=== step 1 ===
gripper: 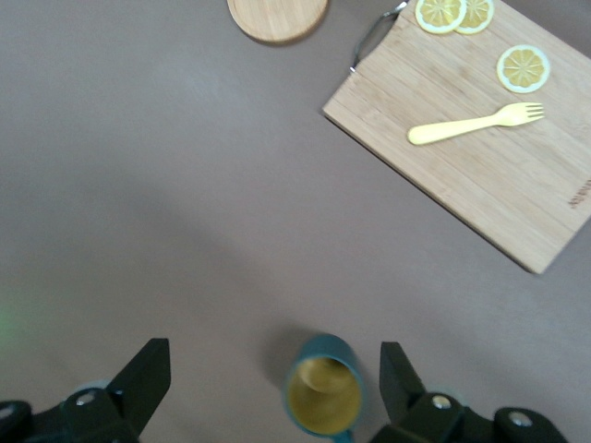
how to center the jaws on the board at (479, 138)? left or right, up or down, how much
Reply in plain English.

The offset is 22.9 centimeters right and 14.3 centimeters up.

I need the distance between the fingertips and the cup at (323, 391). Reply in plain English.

It measures 30.6 centimeters.

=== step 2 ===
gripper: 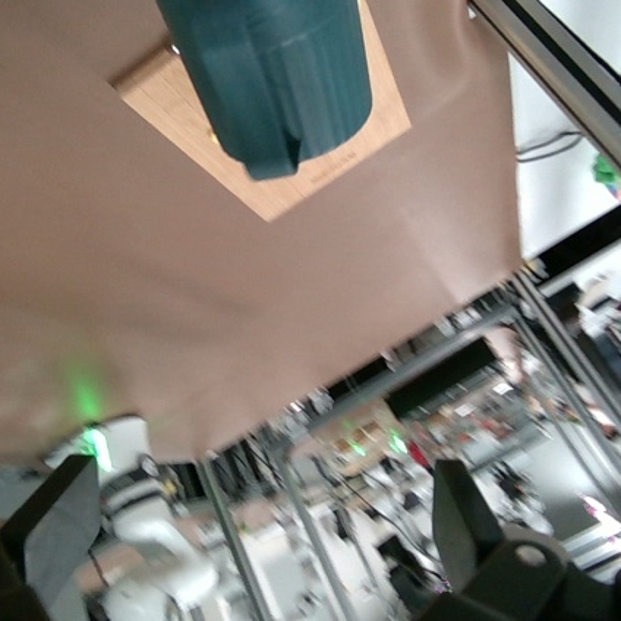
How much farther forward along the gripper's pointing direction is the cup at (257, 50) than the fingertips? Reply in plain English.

Still 4.5 centimeters.

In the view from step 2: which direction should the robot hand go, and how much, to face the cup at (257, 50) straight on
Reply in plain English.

Correction is 0.6 centimeters left and 13.7 centimeters up.

